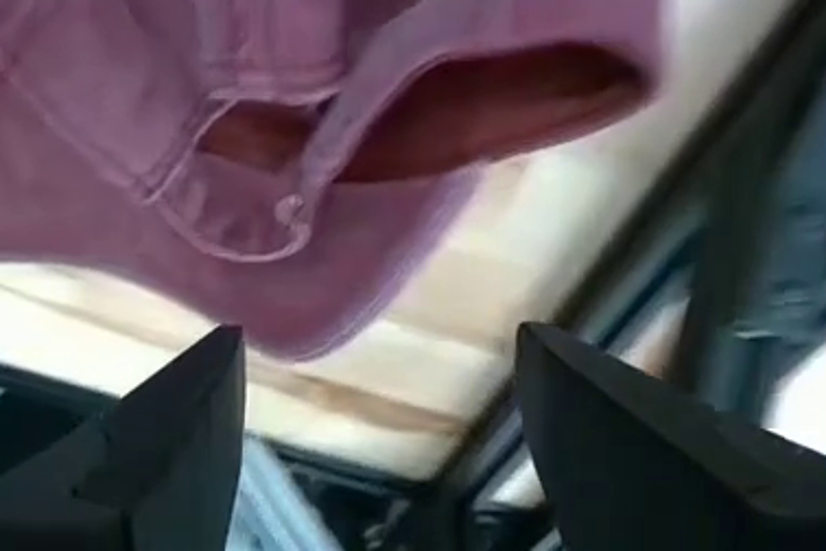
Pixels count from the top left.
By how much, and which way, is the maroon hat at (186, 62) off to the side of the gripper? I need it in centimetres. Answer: 4.5cm to the left
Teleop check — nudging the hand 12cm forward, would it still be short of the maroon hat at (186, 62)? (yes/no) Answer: no
